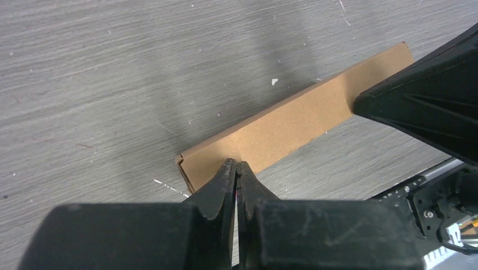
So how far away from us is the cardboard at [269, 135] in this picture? 0.157 m
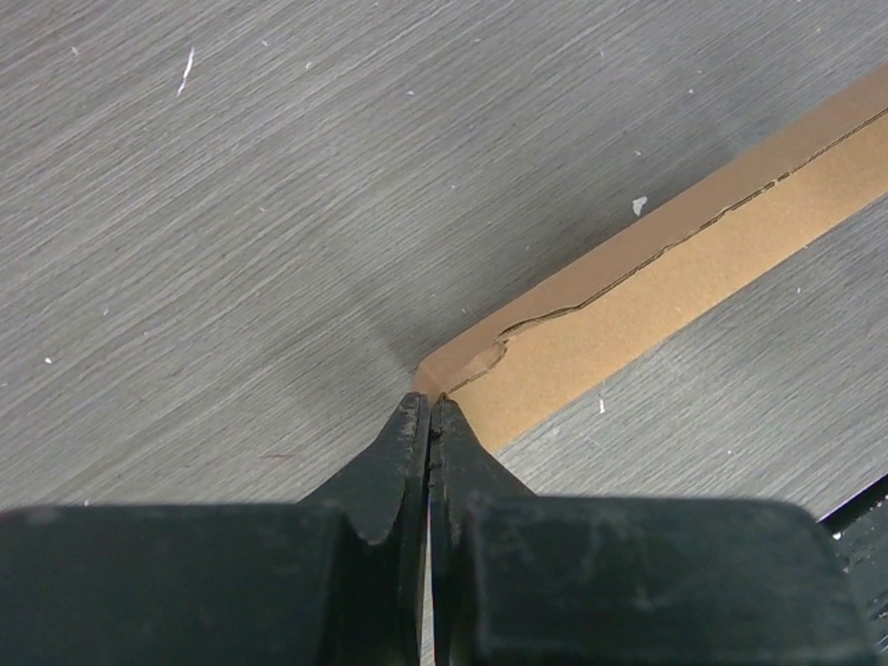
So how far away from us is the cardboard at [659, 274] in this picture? 0.169 m
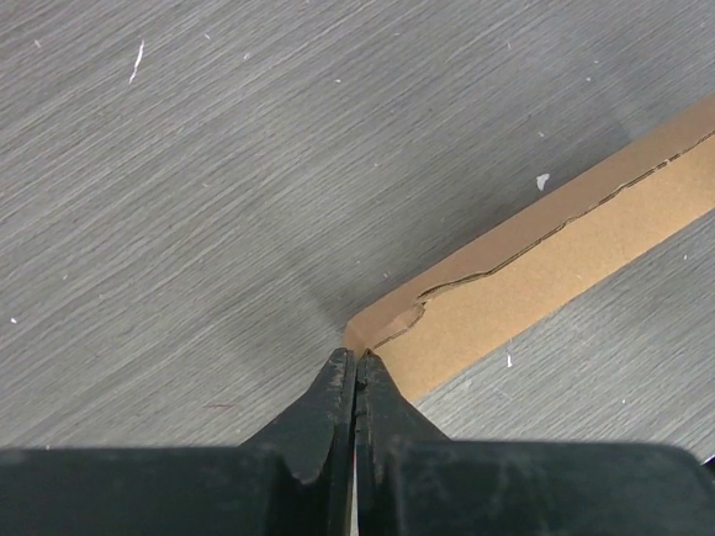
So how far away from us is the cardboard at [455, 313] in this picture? 0.164 m
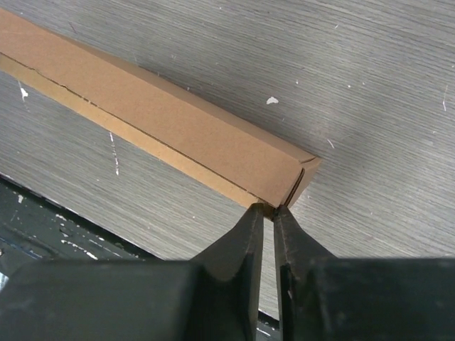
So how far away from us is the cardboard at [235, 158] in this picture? 0.145 m
